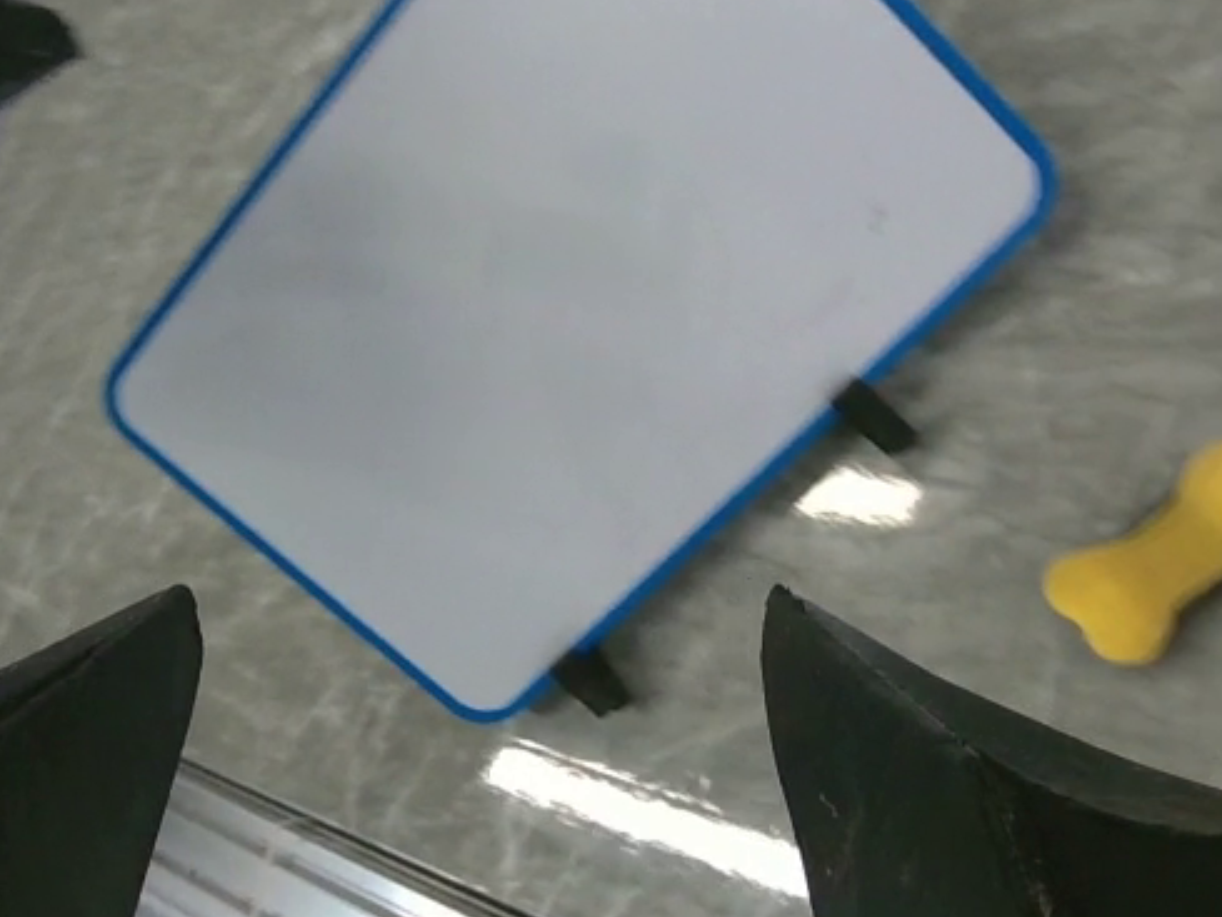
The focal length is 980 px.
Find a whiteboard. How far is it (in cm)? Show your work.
Location: (648, 176)
Endpoints: (353, 53), (774, 474)
Size in pixels = sqrt((774 - 353)^2 + (474 - 53)^2) = 595 px
Actual size: about 20.9 cm
Depth = focal length * actual size / size in pixels = 980 * 20.9 / 595 = 34.4 cm
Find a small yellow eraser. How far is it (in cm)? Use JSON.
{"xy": [1125, 588], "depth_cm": 29.8}
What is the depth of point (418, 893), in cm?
44.0
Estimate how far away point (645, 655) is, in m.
0.40
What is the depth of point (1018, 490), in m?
0.34
